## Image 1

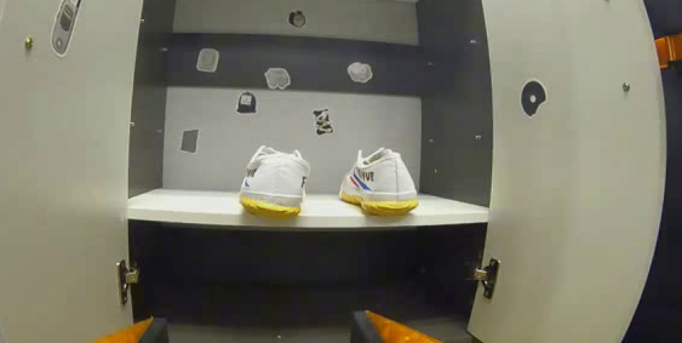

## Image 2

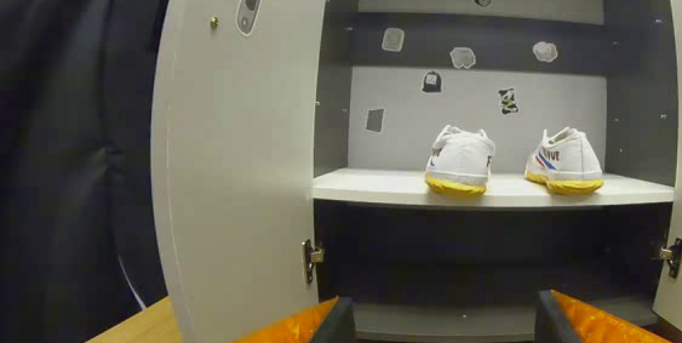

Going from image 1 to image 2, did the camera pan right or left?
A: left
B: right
A
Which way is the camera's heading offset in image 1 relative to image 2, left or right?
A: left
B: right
B
